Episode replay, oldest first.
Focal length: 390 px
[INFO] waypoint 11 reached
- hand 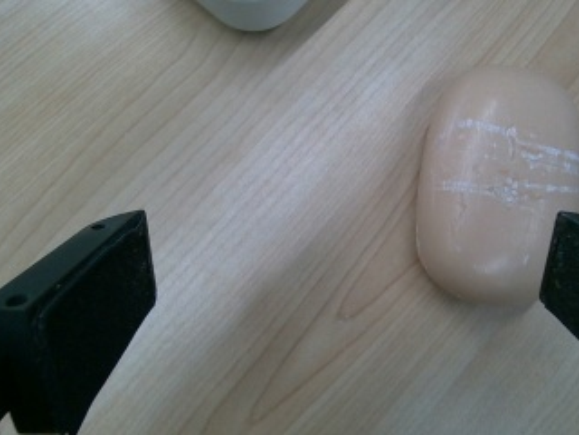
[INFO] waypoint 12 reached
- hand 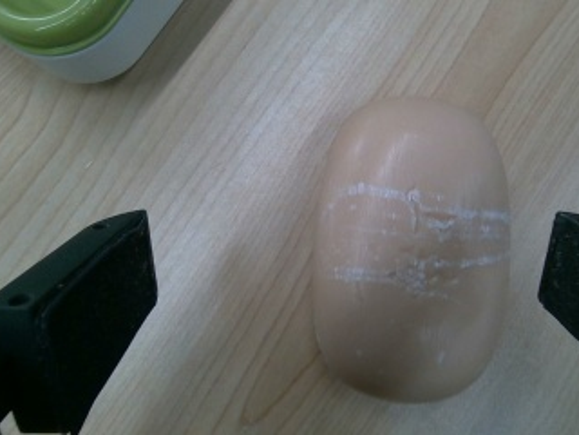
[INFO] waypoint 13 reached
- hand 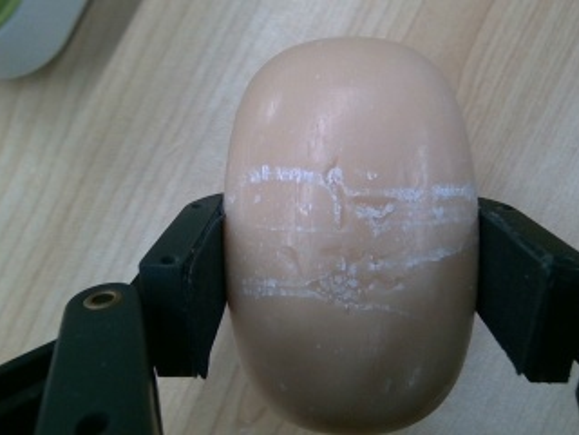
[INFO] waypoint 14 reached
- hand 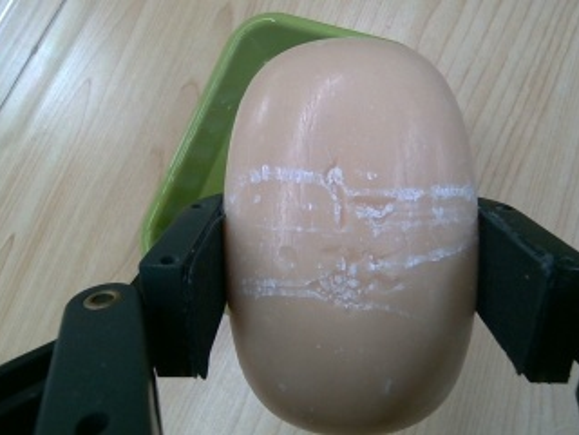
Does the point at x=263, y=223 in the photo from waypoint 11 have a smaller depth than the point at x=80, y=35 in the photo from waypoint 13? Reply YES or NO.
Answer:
NO
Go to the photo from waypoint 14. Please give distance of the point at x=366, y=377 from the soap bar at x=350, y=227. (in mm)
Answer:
30 mm
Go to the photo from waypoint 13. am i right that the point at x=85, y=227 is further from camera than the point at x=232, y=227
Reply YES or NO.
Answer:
YES
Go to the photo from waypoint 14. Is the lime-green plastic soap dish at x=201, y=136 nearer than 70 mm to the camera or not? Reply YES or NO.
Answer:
NO
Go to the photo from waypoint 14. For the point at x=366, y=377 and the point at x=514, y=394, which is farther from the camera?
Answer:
the point at x=514, y=394
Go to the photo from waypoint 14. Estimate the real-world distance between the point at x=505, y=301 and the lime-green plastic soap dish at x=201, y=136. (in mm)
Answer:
139 mm
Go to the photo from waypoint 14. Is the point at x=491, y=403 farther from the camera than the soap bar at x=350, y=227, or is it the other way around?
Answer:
the point at x=491, y=403
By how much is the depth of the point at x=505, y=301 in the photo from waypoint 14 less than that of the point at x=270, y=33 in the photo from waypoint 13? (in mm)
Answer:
47 mm
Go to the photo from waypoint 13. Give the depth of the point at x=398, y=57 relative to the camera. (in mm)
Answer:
83 mm
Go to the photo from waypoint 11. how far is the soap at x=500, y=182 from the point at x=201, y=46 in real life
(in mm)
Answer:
138 mm
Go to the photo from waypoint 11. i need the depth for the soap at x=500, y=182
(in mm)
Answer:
131 mm
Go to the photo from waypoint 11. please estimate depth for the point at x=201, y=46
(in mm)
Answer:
179 mm
